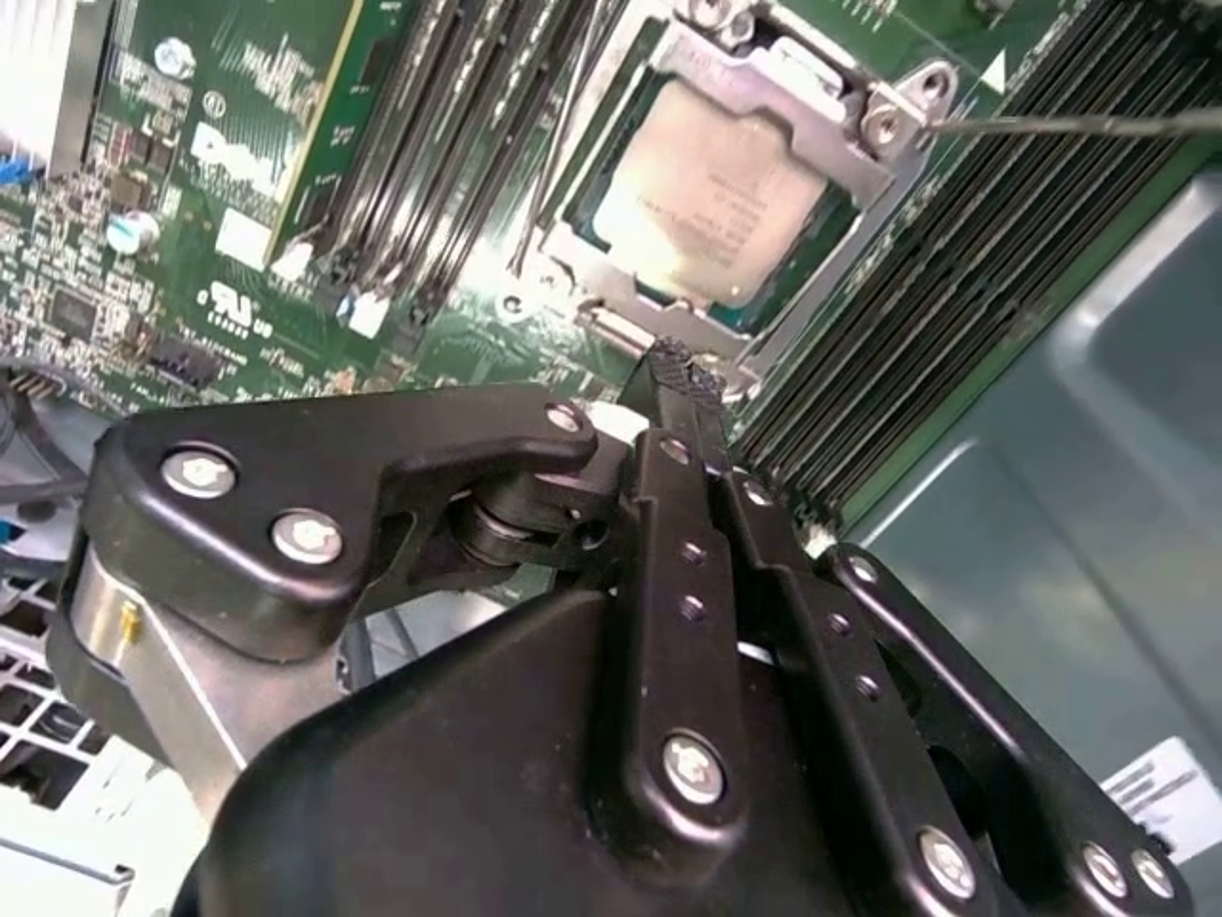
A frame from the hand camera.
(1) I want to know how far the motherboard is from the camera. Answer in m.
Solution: 0.172
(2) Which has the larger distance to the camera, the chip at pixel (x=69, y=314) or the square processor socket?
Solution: chip
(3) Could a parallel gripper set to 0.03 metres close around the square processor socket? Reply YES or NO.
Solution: NO
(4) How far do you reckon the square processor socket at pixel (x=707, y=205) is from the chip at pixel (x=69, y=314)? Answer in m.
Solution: 0.173
